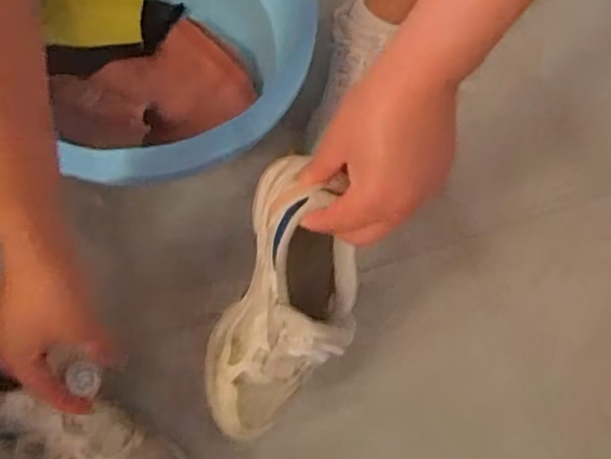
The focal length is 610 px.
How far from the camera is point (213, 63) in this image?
65.2cm

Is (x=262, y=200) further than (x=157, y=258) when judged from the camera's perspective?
No

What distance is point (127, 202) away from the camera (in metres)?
0.627

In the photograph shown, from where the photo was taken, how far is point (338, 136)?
0.418 m

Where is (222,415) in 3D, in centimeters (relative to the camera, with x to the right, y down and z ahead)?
(-6.8, 15.3, 50.5)

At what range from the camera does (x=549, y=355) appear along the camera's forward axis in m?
0.671

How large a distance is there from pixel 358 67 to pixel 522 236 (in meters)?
0.277

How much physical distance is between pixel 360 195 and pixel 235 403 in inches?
8.38

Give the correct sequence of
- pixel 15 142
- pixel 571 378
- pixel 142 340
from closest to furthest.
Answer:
1. pixel 15 142
2. pixel 142 340
3. pixel 571 378

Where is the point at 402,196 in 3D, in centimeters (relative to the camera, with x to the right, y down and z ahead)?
(6.3, -2.1, 39.7)

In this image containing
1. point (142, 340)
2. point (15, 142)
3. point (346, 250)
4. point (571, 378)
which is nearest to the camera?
point (15, 142)

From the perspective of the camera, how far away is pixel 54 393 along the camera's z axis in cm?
47.5

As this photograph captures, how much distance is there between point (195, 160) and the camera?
538 millimetres

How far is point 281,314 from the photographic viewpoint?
0.431 m

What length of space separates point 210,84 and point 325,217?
0.279 meters

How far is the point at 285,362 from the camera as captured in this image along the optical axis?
487mm

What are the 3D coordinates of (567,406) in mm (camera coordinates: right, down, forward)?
(280, 189, 654)

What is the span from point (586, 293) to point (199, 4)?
0.549 meters

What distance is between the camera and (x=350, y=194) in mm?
401

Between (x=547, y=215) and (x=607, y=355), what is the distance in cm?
17.0

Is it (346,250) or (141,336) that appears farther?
(141,336)

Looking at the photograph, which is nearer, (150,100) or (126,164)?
(126,164)

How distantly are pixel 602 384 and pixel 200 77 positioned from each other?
543mm
